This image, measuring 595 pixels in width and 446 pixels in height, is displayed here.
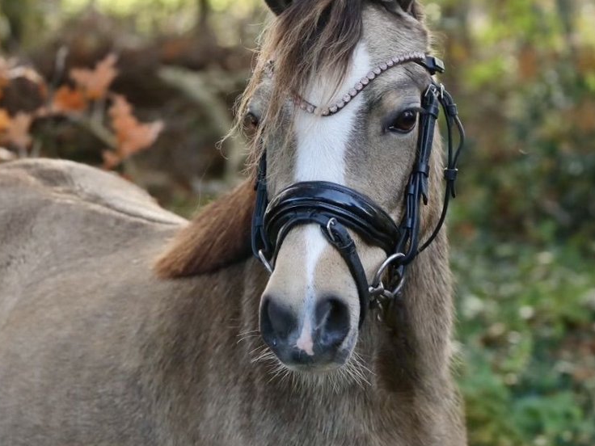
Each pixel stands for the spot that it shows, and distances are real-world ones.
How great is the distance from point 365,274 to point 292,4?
783 millimetres

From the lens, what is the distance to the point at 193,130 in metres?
10.0

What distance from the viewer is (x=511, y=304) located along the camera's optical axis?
832cm

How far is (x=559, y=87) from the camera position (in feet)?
36.0

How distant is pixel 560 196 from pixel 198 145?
3686mm

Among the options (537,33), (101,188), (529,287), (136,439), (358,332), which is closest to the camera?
(358,332)

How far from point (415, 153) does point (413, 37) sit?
0.33 m

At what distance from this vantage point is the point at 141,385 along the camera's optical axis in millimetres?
3034

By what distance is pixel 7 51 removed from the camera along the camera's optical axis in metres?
11.4

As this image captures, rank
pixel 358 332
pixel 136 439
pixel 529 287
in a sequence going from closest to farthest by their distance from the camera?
pixel 358 332 → pixel 136 439 → pixel 529 287

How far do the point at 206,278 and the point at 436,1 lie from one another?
9.02m

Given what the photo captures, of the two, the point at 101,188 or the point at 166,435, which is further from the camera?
the point at 101,188

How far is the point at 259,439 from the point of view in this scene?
8.98ft

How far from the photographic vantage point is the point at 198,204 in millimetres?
3713

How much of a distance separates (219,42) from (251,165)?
30.9ft

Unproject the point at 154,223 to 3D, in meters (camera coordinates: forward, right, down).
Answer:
(3.76, -0.52, 0.00)

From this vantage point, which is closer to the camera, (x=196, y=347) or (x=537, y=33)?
(x=196, y=347)

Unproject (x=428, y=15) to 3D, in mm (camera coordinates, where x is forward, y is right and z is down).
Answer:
(3262, 407, -647)

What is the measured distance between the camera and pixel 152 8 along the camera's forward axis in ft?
49.7

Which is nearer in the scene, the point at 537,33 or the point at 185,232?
the point at 185,232

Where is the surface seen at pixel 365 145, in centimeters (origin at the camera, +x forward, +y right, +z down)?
(253, 16, -19)

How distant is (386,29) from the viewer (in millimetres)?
2714

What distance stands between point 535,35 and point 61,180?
773 cm
